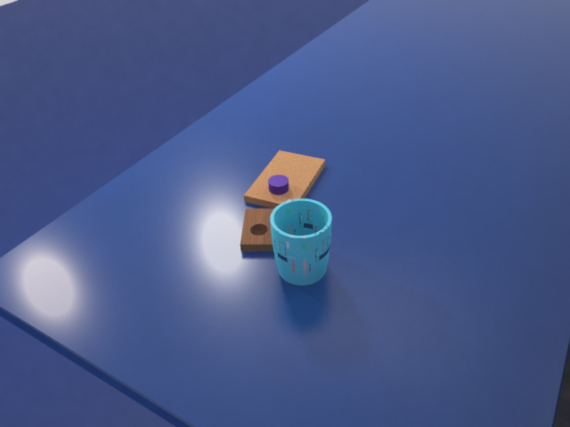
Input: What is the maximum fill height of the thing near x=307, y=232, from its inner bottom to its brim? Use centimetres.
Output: approximately 8.8 centimetres
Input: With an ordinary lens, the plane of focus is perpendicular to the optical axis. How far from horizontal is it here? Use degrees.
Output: approximately 51°
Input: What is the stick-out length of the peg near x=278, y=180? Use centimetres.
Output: approximately 1.7 centimetres
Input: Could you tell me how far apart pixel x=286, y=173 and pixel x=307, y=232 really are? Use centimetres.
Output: approximately 18.6 centimetres
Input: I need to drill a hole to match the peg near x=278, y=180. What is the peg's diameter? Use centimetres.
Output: approximately 3.4 centimetres
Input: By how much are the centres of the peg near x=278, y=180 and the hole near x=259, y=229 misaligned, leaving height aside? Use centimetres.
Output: approximately 10.5 centimetres
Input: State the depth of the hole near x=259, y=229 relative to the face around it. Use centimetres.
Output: approximately 1.2 centimetres
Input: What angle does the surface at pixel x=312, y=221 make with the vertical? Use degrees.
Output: approximately 2°
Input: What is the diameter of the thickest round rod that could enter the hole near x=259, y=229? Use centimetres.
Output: approximately 2.7 centimetres
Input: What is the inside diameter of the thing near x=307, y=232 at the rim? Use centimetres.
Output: approximately 7.0 centimetres
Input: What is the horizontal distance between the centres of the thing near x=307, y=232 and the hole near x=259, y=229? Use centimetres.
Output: approximately 9.2 centimetres
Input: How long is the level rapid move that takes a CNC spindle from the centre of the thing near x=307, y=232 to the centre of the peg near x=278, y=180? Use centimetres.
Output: approximately 17.2 centimetres
